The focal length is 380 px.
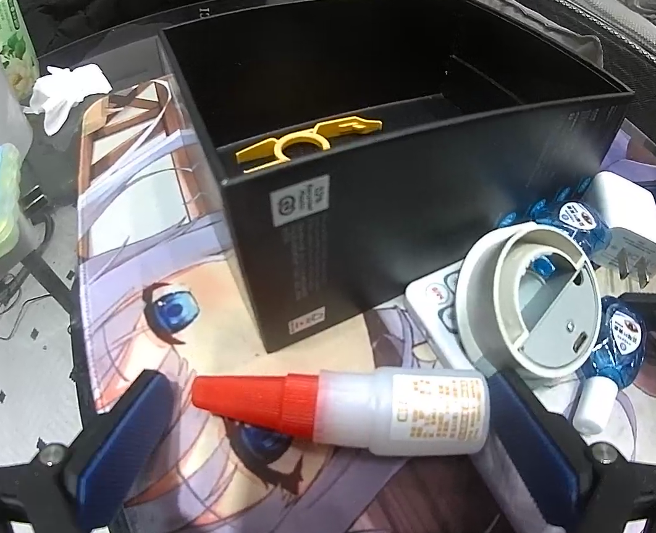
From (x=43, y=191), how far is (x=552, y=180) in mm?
249

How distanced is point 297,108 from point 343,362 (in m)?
0.14

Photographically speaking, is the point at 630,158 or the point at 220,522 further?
the point at 630,158

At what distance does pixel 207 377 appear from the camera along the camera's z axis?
10.9cm

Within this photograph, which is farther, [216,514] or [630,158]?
[630,158]

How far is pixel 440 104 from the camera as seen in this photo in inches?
8.62

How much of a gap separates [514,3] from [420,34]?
2.194ft

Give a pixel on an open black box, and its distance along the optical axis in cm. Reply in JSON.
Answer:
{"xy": [395, 197], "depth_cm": 9.1}

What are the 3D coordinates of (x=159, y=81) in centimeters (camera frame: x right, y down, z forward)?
(-13.1, -14.3, 24.8)

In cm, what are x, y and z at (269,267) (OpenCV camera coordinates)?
(-1.4, 0.0, 8.9)

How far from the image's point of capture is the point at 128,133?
204 millimetres

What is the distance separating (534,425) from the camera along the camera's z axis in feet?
0.26

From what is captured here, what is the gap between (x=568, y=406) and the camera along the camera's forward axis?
0.11 m

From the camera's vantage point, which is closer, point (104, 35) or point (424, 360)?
point (424, 360)

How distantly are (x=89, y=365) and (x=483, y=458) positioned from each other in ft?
0.47

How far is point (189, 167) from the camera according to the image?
0.18 metres

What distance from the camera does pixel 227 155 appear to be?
0.18 m

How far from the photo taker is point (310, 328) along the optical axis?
0.12 m

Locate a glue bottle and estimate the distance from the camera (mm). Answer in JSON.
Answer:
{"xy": [340, 412], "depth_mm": 95}
